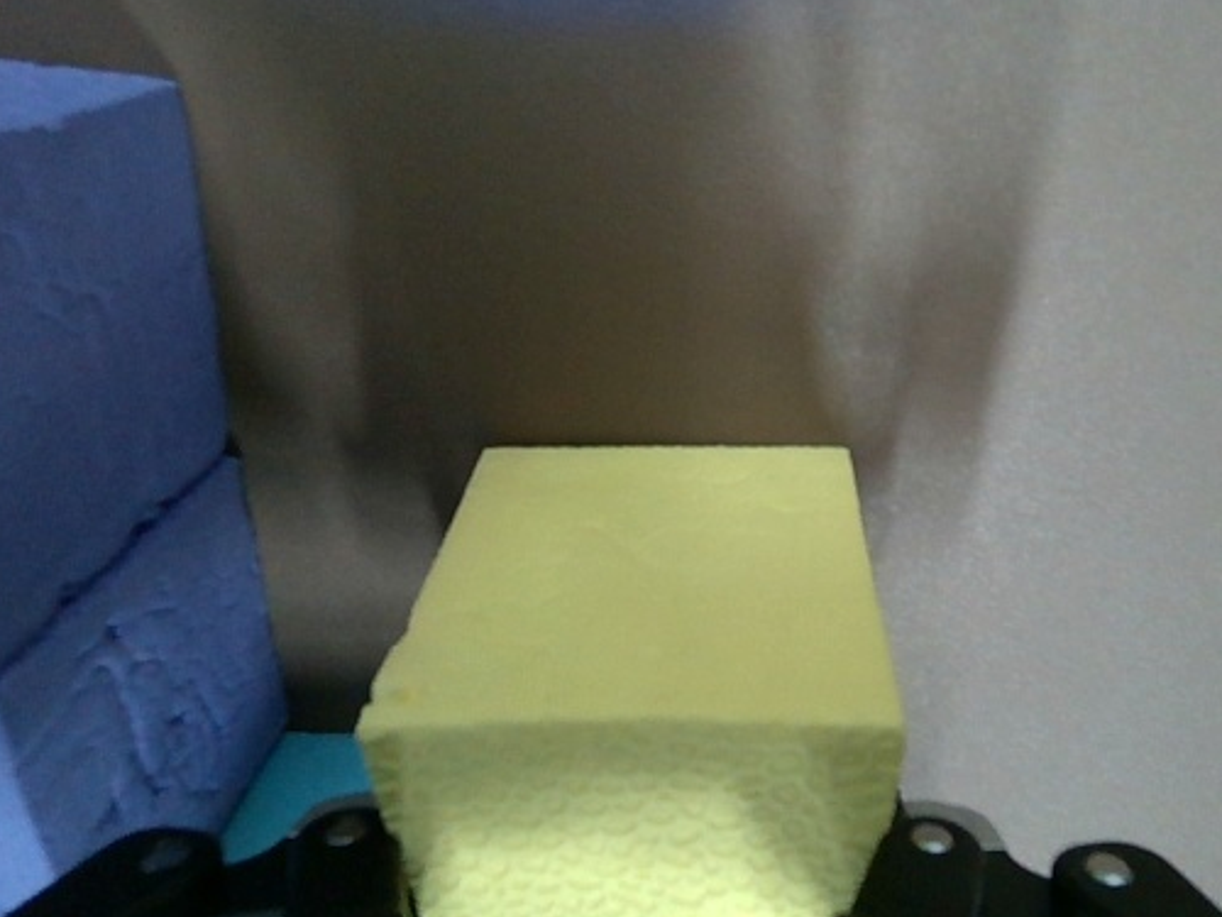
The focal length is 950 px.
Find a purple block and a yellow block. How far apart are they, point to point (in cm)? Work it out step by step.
Purple block: at (76, 375), depth ≈ 11.7 cm
Yellow block: at (631, 722), depth ≈ 10.1 cm
Difference in the image plane ≈ 8.1 cm
Depth difference = 11.7 - 10.1 = 1.6 cm
Total distance = √(difference in the image plane² + depth difference²) = √(8.1² + 1.6²) = 8.3 cm
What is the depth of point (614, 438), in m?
0.157
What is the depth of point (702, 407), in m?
0.153
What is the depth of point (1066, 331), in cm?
14.5
